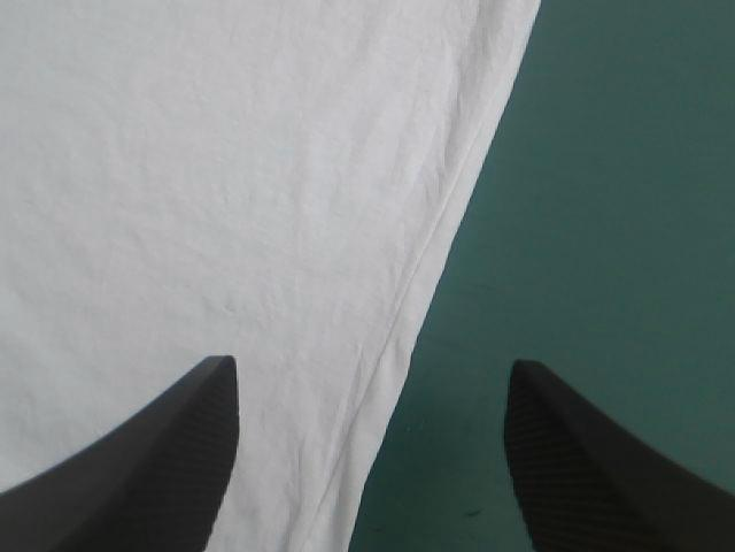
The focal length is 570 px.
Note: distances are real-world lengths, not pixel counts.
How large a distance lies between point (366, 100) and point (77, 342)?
18.9cm

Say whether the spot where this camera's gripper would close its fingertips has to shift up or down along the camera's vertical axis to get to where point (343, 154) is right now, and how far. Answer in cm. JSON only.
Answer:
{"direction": "up", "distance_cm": 8.2}

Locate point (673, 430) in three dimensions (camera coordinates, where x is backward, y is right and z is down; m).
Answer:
(-0.268, 0.144, 0.085)

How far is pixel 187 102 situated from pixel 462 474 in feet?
0.774

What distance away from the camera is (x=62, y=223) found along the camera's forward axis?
29.0 centimetres

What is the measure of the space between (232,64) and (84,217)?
4.45 inches

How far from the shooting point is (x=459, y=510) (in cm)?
26.1

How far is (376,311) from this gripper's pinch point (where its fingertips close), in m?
0.152

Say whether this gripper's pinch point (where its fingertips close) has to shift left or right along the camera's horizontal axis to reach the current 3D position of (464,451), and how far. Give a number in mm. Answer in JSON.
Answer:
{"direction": "right", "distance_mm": 45}

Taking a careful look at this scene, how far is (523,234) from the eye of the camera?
29.3cm

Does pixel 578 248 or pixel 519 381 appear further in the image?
pixel 578 248

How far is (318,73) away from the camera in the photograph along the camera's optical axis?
1.028ft

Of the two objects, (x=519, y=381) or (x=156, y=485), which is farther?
(x=519, y=381)

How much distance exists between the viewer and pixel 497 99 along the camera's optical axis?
0.308 m

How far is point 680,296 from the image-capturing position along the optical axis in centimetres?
28.4

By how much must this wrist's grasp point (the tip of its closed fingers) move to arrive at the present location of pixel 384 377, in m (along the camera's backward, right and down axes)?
(-0.152, 0.007, 0.030)

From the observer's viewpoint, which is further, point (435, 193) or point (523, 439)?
point (435, 193)

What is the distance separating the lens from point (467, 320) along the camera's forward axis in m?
0.282

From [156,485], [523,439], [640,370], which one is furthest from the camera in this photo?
[640,370]

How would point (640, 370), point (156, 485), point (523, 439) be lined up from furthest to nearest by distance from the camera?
point (640, 370), point (523, 439), point (156, 485)

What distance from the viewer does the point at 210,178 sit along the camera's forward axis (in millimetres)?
298

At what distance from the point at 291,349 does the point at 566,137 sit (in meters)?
0.182

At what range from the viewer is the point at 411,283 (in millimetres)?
279

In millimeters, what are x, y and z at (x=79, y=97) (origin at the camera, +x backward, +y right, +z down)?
(-308, -154, -82)

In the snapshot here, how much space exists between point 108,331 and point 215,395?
0.647 ft

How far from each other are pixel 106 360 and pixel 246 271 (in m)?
0.077

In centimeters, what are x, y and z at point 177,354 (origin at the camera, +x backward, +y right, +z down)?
(-27.4, -9.1, 5.1)
